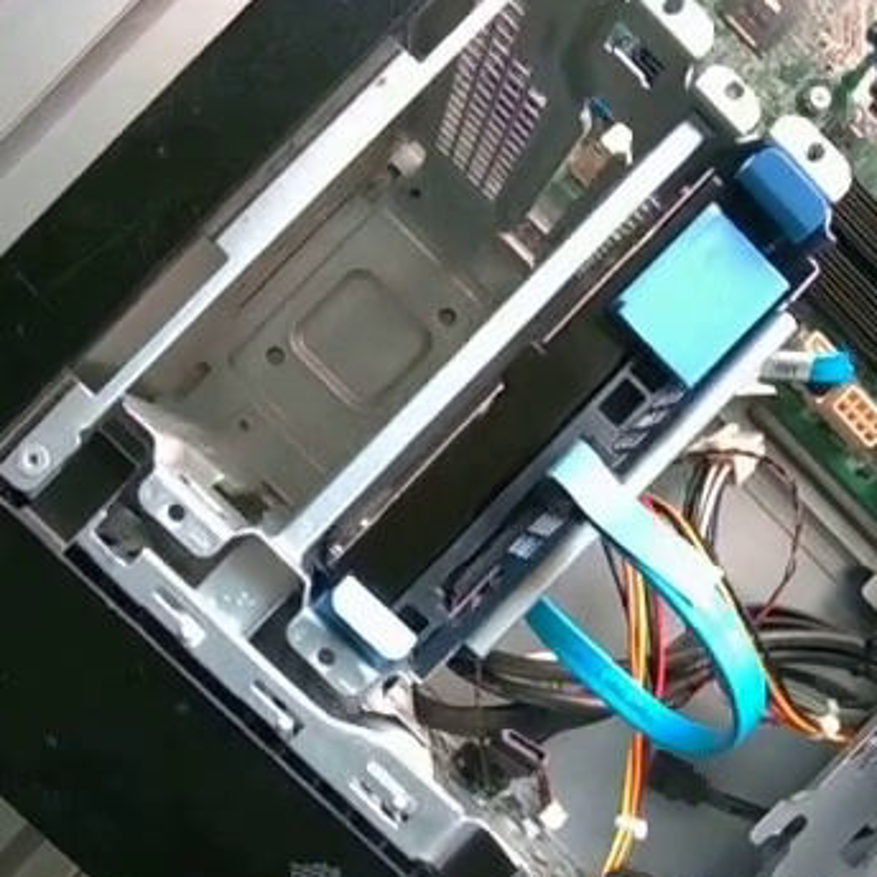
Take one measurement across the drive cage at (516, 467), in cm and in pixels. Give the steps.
Actual size ≈ 14.1 cm
Edges: (271, 727), (828, 138)
Size in the image = √((828 − 271)² + (727 − 138)²) = 811 px
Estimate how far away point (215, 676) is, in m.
0.17
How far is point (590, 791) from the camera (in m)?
0.34
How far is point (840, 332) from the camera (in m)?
0.32
